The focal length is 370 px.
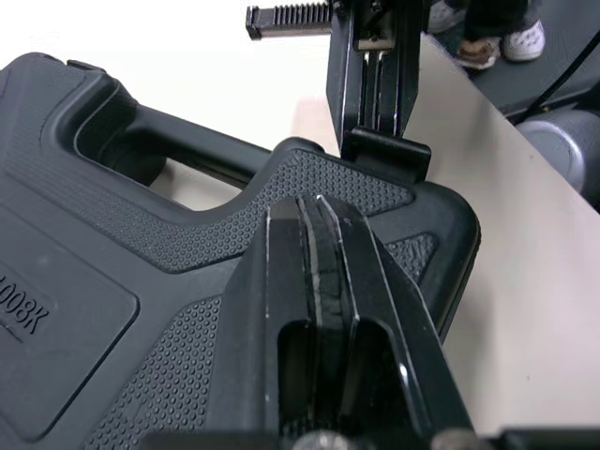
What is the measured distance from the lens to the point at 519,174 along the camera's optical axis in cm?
17.1

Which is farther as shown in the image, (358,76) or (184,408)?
(358,76)

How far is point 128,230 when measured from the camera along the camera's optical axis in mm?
124

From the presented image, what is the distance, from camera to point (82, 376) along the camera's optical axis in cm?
10.1

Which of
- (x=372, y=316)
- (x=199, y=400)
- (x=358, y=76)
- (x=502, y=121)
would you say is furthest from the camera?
(x=502, y=121)

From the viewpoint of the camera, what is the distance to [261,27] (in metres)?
0.168

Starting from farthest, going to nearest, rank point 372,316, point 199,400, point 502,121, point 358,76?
1. point 502,121
2. point 358,76
3. point 199,400
4. point 372,316

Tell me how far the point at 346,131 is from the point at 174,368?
0.097 meters

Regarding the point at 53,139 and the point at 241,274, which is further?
the point at 53,139

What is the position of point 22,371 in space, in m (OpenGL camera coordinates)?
(-0.081, -0.043, -0.106)

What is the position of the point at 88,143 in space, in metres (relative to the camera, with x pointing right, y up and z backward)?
(-0.091, 0.035, -0.158)

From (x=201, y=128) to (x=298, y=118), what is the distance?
0.074m

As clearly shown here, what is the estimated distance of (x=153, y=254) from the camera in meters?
0.118

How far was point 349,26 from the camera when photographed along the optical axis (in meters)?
0.141

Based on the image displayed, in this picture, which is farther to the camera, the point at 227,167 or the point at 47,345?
the point at 227,167

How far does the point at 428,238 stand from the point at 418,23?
8.7 centimetres

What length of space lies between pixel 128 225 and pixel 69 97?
7.6 cm

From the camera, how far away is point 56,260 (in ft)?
0.405

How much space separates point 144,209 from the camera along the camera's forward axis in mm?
128

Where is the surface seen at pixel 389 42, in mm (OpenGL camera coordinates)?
(34, 69, -138)

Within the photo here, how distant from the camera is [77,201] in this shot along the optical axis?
0.134 meters

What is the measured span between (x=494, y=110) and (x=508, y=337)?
0.408 feet
